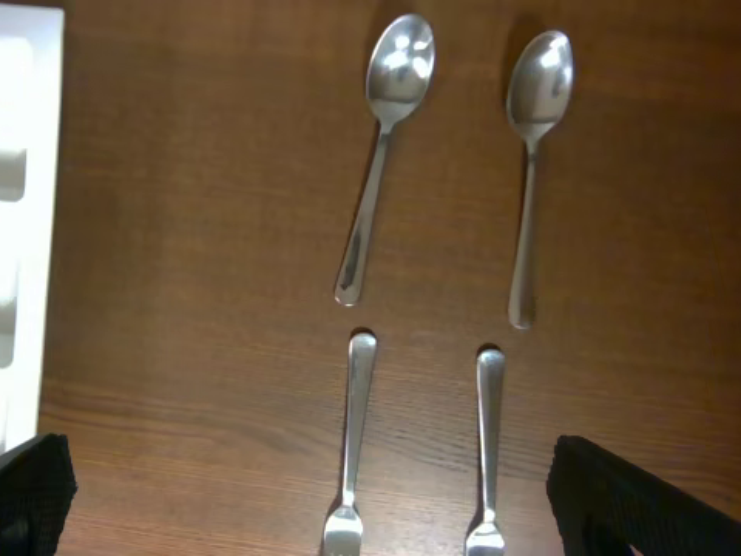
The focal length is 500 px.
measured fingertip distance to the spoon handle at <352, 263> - 26.0 cm
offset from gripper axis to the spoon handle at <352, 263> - right: 3.1 cm; down: 6.5 cm
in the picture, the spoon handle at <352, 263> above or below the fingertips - above
